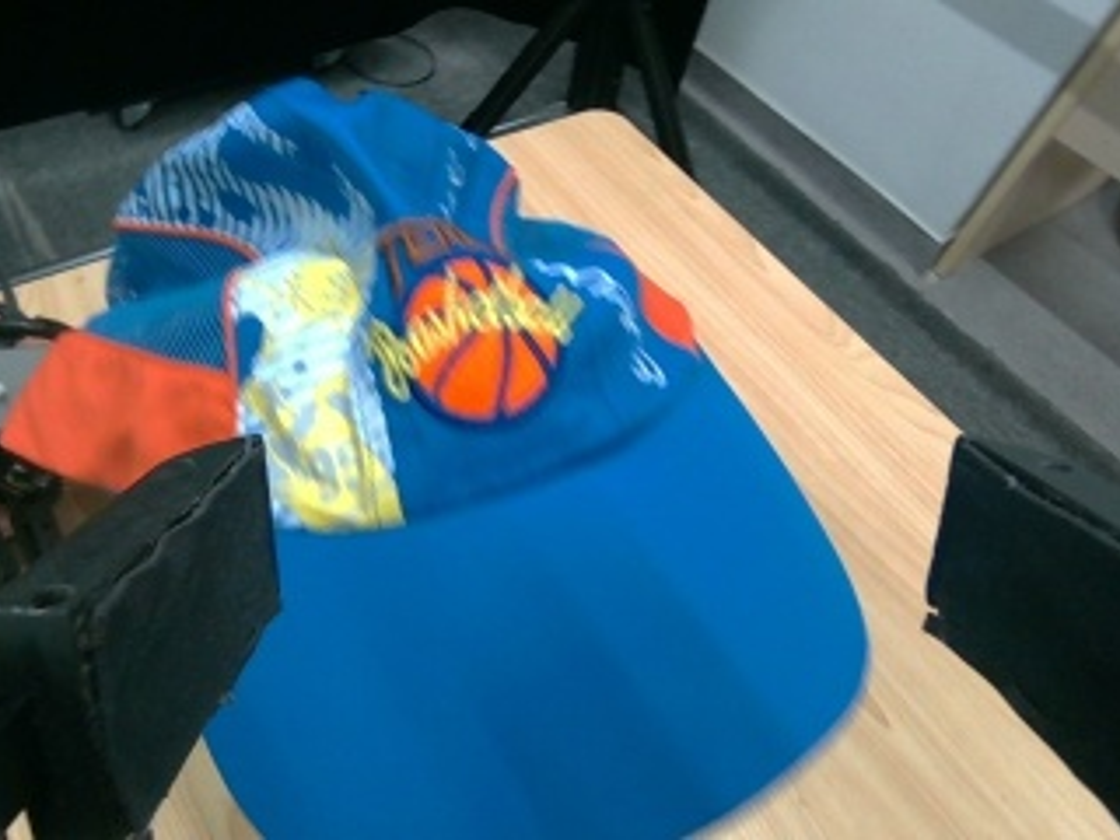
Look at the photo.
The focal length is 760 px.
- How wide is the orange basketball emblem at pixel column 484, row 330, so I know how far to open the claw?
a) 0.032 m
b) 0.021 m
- a
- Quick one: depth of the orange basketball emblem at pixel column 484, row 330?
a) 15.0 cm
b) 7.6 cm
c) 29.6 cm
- a
